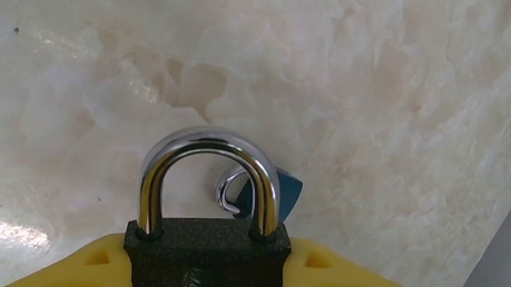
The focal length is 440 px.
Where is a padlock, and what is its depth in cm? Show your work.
Pixel: (206, 275)
Endpoints: (125, 243), (290, 243)
Apparent size = 290 − 125 = 165 px
Actual size ≈ 3.1 cm
Depth = focal length × actual size / apparent size = 440 × 3.1 / 165 = 8.3 cm
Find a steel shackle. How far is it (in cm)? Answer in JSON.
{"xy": [194, 140], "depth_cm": 7.8}
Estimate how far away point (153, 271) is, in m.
0.08
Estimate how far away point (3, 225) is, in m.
0.19
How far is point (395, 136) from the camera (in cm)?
34.6
